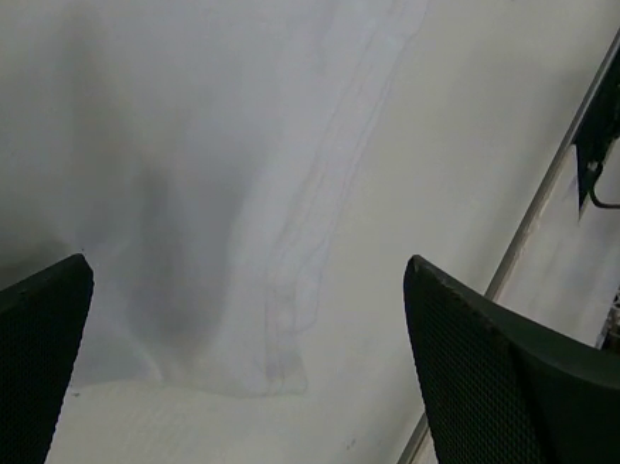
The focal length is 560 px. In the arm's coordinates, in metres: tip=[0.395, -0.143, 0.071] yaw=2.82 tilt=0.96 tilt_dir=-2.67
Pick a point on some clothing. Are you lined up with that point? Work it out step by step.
Clothing: at (210, 113)
Where the gripper would land if it went straight down: (142, 226)
Error right in the image ≈ 0.027 m
Error up in the image ≈ 0.035 m
Image right, in the arm's axes = (cos(yaw), sin(yaw)) = (cos(2.82), sin(2.82)) = (-0.949, 0.316)
Image up, in the arm's axes = (-sin(yaw), cos(yaw)) = (-0.316, -0.949)
Move = error right × image right + error up × image up = 0.027 × (-0.949, 0.316) + 0.035 × (-0.316, -0.949) = (-0.037, -0.025) m
Goal = tip + move = (0.395, -0.143) + (-0.037, -0.025) = (0.358, -0.168) m
Distance to move = √((-0.037)² + (-0.025)²) = 0.045 m
Lined up (within 0.02 m)? 0.045 ≥ 0.02, so no
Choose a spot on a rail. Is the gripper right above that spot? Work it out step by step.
Rail: at (534, 200)
Where the gripper would land if it went straight down: (142, 226)
Error right in the image ≈ 0.413 m
Error up in the image ≈ -0.067 m (as if seen from straight overhead; perspective puts the point's pixel above the landing spot)
Image right, in the arm's axes = (cos(yaw), sin(yaw)) = (cos(2.82), sin(2.82)) = (-0.949, 0.316)
Image up, in the arm's axes = (-sin(yaw), cos(yaw)) = (-0.316, -0.949)
Move = error right × image right + error up × image up = 0.413 × (-0.949, 0.316) + (-0.067) × (-0.316, -0.949) = (-0.371, 0.194) m
Goal = tip + move = (0.395, -0.143) + (-0.371, 0.194) = (0.024, 0.051) m
Distance to move = √((-0.371)² + 0.194²) = 0.419 m
Lined up (within 0.02 m)? 0.419 ≥ 0.02, so no
